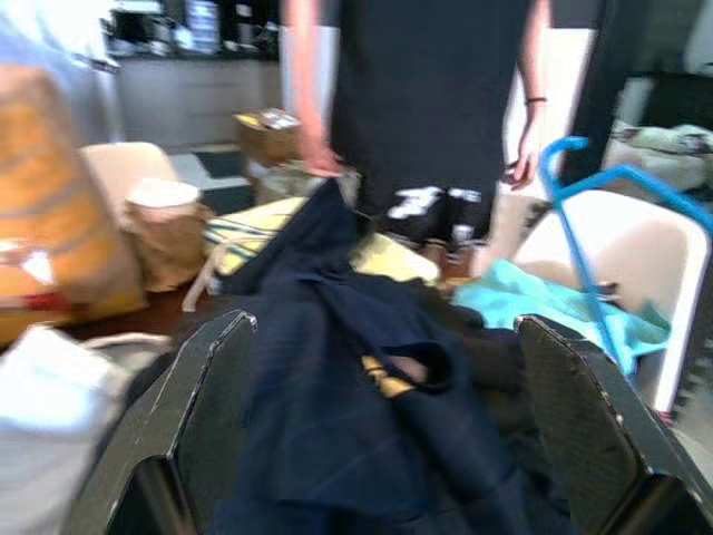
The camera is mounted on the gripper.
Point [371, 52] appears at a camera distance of 86.3 cm.
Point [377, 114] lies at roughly 89.3 cm from the camera.
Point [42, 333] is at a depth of 41.4 cm.
